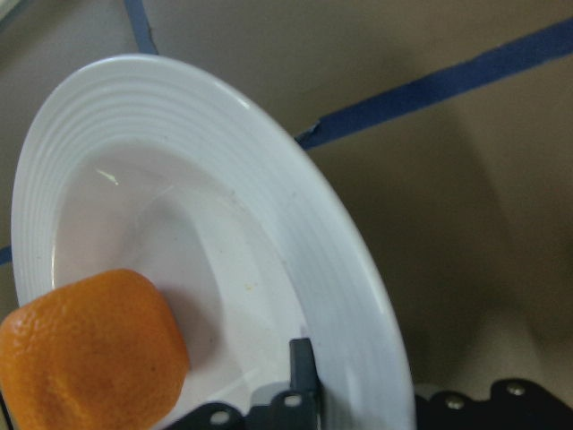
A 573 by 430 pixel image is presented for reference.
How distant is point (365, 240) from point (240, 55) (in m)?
0.09

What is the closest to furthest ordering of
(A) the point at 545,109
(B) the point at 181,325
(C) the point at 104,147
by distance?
1. (A) the point at 545,109
2. (C) the point at 104,147
3. (B) the point at 181,325

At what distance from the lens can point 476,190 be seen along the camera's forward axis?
0.456 ft

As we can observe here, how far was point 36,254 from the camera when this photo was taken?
0.654 feet

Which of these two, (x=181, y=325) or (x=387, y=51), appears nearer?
(x=387, y=51)

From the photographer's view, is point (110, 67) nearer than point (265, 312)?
Yes

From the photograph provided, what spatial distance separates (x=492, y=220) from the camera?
13.8 centimetres

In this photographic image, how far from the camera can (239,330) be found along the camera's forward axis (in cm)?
17.6

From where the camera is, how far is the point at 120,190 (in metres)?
0.18

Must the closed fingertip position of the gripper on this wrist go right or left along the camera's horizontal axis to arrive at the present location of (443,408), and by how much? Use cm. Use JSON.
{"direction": "right", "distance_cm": 2.7}

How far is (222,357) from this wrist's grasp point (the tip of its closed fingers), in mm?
47

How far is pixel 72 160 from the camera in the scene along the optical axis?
0.557 feet

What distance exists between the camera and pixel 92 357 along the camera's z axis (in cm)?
14.4

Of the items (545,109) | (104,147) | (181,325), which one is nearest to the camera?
(545,109)

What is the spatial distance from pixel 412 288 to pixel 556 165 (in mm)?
62

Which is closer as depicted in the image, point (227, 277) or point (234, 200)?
point (234, 200)

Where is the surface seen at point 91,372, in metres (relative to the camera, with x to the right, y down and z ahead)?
(-0.067, 0.054, 0.142)

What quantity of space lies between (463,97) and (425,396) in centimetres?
9.3

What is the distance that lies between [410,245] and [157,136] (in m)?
0.10

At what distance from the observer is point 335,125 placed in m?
0.16

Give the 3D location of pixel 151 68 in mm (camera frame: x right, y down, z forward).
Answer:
(-43, -46, 132)

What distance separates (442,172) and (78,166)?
0.464 feet

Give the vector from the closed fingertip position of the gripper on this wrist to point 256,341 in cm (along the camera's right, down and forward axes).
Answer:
(-2.5, -0.6, 1.1)

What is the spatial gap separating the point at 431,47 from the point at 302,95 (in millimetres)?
49

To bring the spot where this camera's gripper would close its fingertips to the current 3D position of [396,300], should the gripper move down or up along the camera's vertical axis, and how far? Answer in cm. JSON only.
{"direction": "up", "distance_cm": 2.6}

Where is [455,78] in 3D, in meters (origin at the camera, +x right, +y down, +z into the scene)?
(0.055, -0.045, 0.137)

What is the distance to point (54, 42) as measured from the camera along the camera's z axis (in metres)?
0.22
